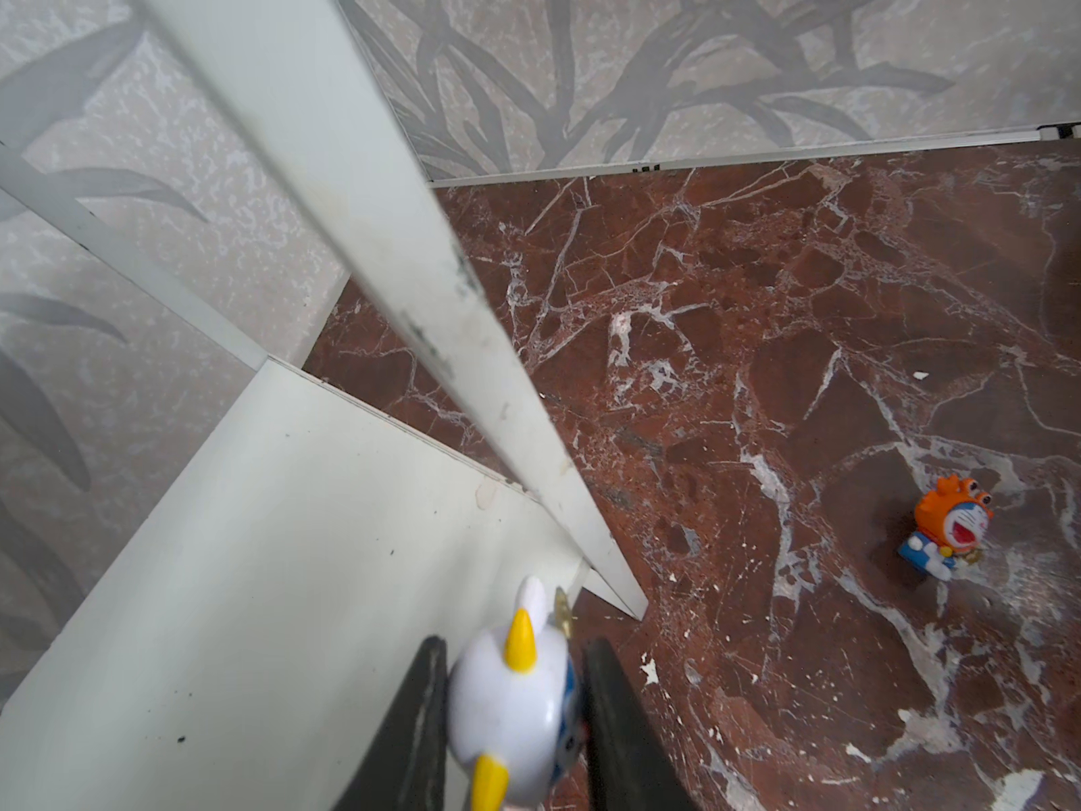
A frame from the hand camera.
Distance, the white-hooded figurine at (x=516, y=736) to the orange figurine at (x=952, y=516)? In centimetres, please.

The white-hooded figurine at (x=516, y=736) and the orange figurine at (x=952, y=516) are 26.9 centimetres apart.

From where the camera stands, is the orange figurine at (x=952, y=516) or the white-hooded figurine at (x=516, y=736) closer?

Of the orange figurine at (x=952, y=516) and the white-hooded figurine at (x=516, y=736), the lower depth value goes to the white-hooded figurine.

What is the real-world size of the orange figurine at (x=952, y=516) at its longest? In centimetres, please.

Taking its longest dimension, the orange figurine at (x=952, y=516) measures about 5.1 centimetres.

